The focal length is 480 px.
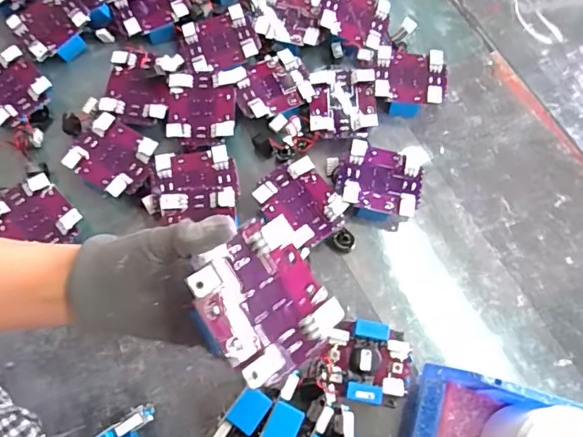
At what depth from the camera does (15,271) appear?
32.9 cm

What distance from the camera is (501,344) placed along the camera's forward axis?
0.55m

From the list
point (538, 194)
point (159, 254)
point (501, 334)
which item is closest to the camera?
point (159, 254)

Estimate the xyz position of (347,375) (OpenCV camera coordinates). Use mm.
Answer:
(58, 163, 501)

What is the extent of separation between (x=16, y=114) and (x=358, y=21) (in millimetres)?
456

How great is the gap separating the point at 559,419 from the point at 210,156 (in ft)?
1.47

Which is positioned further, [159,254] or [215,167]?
[215,167]

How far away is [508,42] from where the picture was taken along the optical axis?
0.69 metres

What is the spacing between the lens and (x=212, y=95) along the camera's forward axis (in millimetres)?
614

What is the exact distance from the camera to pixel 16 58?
0.62m

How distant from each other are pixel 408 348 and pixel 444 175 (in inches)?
8.79

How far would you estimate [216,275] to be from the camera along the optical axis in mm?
307

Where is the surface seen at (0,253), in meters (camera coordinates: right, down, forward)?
(-0.201, 0.024, 0.332)

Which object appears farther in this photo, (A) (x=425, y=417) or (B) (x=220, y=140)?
(B) (x=220, y=140)

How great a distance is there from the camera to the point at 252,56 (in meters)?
0.63

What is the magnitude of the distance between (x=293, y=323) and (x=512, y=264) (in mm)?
360

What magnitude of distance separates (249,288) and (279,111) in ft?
1.12

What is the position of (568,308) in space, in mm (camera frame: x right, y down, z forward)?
(322, 105, 561)

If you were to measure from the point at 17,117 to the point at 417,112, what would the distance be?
0.50 m

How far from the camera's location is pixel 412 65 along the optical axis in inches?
24.70

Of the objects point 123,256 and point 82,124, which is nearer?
point 123,256

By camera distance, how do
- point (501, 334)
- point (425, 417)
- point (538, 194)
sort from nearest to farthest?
point (425, 417)
point (501, 334)
point (538, 194)

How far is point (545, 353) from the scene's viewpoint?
0.54m
